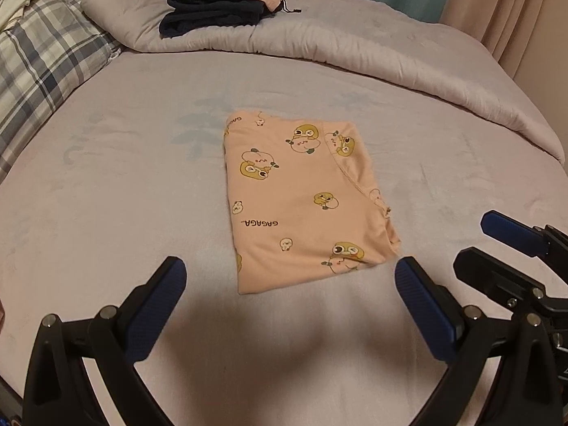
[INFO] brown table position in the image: no brown table in this image
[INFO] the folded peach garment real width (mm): 129
